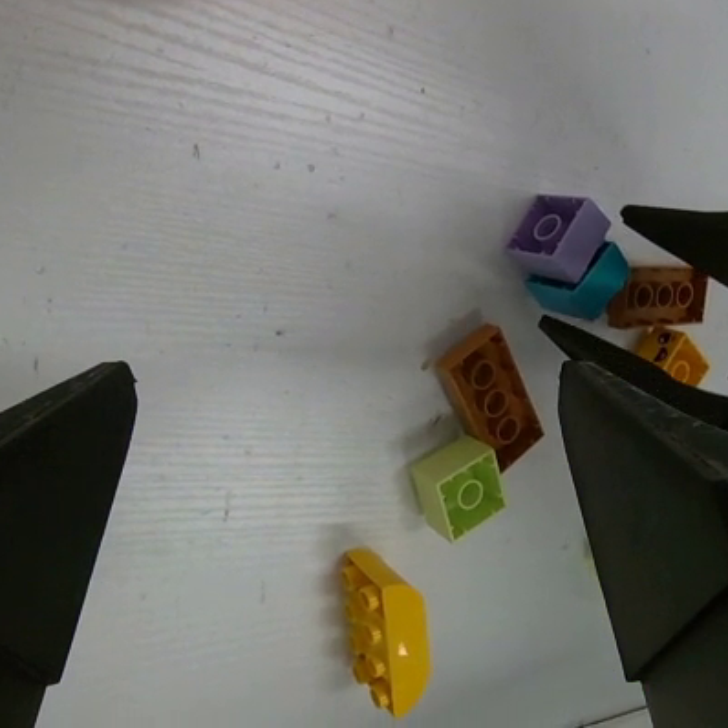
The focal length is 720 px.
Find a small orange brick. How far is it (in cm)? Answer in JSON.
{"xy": [674, 353], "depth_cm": 35.9}
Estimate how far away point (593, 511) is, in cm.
12.9
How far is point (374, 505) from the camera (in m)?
0.308
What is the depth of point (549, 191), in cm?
32.8
